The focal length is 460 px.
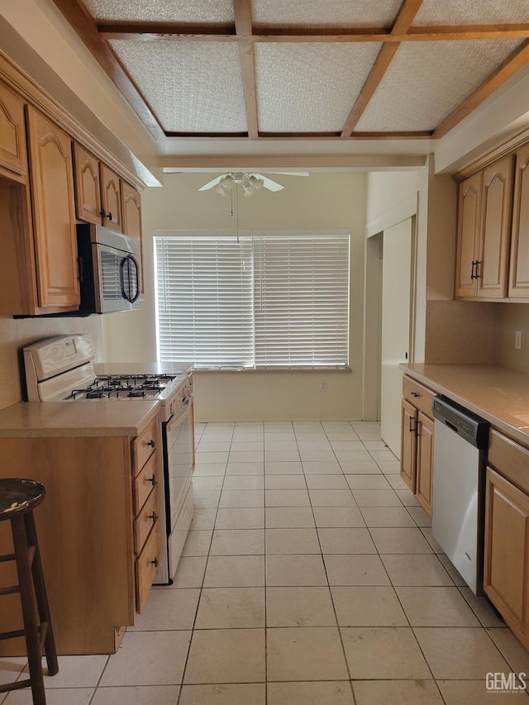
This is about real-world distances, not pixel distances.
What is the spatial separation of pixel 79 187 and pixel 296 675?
2.37m

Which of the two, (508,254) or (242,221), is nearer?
(508,254)

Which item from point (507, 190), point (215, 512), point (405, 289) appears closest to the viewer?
point (507, 190)

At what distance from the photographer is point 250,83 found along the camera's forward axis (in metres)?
2.09

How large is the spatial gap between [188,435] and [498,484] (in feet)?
6.00

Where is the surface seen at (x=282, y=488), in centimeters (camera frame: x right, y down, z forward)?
(14, 104, 351)

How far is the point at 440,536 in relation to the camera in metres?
2.53

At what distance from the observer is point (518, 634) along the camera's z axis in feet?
5.88

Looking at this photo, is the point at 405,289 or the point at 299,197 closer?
the point at 405,289

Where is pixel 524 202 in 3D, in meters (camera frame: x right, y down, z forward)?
(1.37, -0.79, 2.42)

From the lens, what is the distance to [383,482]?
357cm

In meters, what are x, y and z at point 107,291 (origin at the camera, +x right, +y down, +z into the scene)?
(-0.83, -0.33, 2.44)

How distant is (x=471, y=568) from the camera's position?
2.17m

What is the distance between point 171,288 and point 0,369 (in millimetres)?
3138

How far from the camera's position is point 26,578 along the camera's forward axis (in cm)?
155

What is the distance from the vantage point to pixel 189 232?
5.02 metres

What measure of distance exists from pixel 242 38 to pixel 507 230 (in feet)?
5.77

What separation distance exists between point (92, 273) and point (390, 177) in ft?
9.63

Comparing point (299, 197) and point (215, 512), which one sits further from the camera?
point (299, 197)

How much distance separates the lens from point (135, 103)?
2.32 metres

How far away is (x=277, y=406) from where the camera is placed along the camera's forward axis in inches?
209

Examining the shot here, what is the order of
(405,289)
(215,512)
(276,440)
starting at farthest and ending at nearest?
(276,440)
(405,289)
(215,512)

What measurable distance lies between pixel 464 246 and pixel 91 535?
285 centimetres
